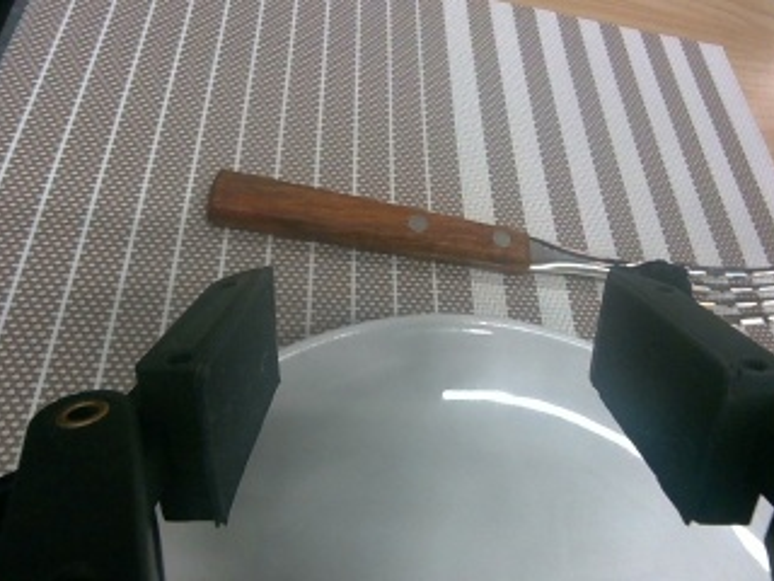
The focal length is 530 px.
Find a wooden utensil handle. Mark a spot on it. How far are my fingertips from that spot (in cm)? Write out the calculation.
Where the fingertips would meet: pixel (437, 320), depth: about 11.2 cm
Wooden utensil handle: pixel (262, 204), depth: about 15.3 cm
Forward = object depth - fingertip depth = 15.3 - 11.2 = 4.1 cm
Right of the fingertips: about -4.7 cm
Down from the fingertips: about -3.2 cm
Total distance = sqrt(forward^2 + right^2 + down^2) = sqrt(4.1^2 + (-4.7)^2 + (-3.2)^2) = 7.0 cm
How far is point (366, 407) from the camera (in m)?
0.133
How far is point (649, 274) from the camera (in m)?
0.181
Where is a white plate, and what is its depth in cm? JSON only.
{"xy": [443, 466], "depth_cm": 13.7}
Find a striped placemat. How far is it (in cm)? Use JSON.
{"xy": [547, 124], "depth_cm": 20.9}
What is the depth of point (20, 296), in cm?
13.6
